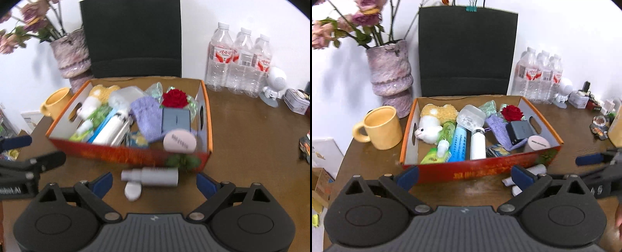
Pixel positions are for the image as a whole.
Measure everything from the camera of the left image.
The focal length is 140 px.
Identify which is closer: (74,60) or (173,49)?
(173,49)

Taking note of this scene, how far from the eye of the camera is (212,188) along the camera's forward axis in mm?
101

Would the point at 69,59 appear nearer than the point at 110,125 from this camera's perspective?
No

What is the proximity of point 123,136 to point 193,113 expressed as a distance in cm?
16.1

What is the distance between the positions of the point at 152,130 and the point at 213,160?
13.7 cm

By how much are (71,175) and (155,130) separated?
0.675 ft

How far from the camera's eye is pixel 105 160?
269 mm

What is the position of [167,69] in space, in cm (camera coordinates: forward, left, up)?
(32.9, -3.2, 17.5)

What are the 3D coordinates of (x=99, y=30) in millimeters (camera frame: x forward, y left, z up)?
(262, 139, 271)

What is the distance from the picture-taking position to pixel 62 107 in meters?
0.34

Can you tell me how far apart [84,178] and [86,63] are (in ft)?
1.13

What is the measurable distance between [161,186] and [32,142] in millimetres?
424

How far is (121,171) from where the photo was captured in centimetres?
26.4

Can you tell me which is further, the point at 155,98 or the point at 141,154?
the point at 155,98

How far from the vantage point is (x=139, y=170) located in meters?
0.24

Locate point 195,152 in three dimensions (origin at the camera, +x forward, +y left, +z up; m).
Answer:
(0.198, -0.056, -0.018)

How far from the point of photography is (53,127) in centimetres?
26.7

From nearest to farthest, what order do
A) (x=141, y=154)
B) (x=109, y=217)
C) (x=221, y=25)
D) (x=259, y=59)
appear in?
(x=109, y=217) → (x=141, y=154) → (x=221, y=25) → (x=259, y=59)

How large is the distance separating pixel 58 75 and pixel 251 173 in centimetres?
78.1

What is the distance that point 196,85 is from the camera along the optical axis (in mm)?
344

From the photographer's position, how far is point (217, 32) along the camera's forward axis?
11.42 inches

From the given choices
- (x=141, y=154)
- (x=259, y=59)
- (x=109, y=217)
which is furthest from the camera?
(x=259, y=59)

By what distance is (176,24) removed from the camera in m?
0.23
